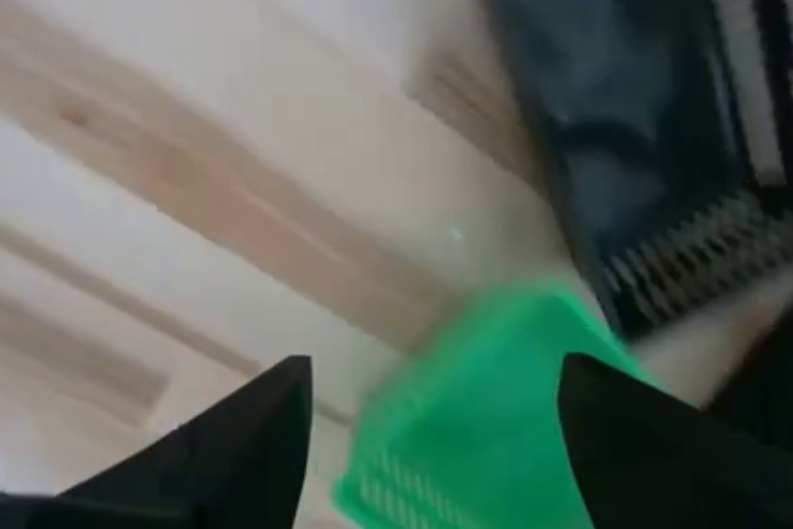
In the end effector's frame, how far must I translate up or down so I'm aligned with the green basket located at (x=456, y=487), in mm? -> Down: 140mm.
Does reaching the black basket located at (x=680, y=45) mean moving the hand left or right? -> Right.
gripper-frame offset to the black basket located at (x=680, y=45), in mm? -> Right: 113mm; up: 60mm; forward: 168mm.
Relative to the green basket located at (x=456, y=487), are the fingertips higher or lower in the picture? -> Higher.
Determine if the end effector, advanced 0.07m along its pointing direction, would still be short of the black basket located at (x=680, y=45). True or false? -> True.
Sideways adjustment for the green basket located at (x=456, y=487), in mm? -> Right: 25mm.
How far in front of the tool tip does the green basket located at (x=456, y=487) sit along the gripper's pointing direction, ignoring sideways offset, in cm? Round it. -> Approx. 14cm.
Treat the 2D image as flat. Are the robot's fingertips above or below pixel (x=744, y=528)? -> Above.
